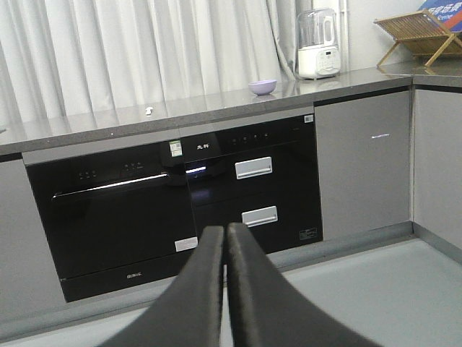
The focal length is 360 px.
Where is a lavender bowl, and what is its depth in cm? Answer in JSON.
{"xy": [263, 87], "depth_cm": 161.8}
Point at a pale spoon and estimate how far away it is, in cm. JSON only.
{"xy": [149, 111], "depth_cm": 160.5}
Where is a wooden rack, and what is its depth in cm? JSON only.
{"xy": [423, 32], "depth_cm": 190.0}
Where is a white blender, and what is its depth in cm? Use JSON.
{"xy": [317, 44], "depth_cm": 200.3}
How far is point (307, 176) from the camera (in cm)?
162.9
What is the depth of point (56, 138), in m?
1.350
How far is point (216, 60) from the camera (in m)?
2.019
